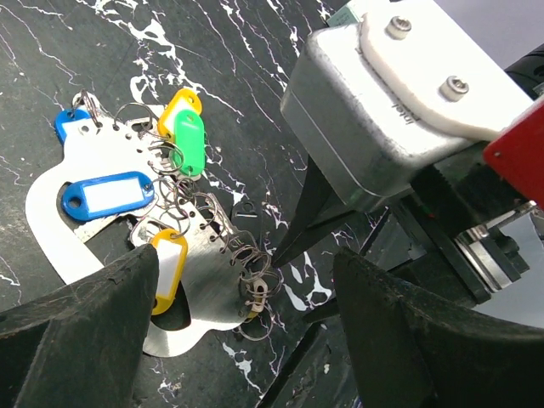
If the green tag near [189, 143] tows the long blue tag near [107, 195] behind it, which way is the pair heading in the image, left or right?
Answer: Right.
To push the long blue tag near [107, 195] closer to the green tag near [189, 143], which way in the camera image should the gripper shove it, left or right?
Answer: Right.
